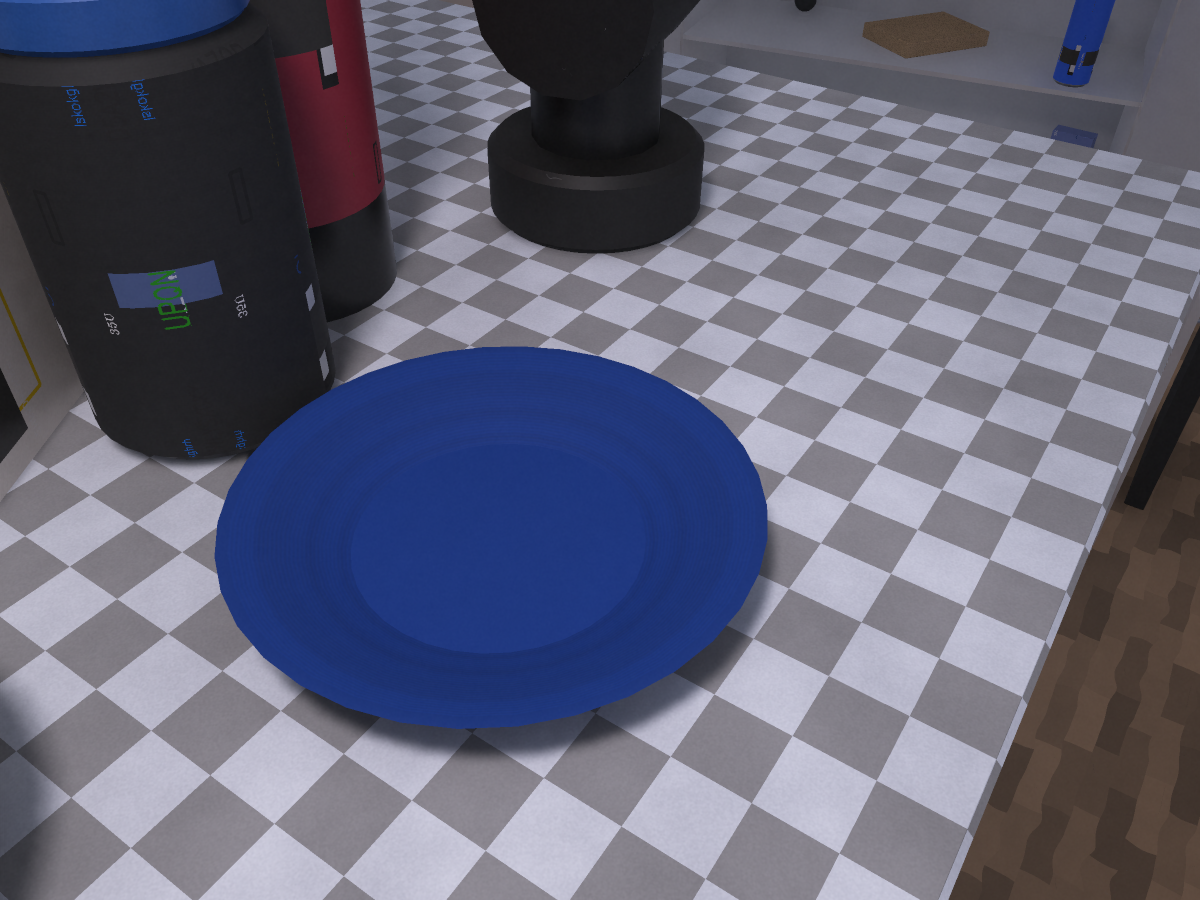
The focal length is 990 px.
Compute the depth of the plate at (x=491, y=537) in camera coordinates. 29 cm
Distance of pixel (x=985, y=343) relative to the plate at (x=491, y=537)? 21 cm
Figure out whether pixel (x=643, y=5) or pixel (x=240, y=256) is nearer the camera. pixel (x=240, y=256)
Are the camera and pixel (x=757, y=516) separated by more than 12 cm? yes
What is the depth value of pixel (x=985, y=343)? 38 cm
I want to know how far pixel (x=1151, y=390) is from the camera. 36 cm
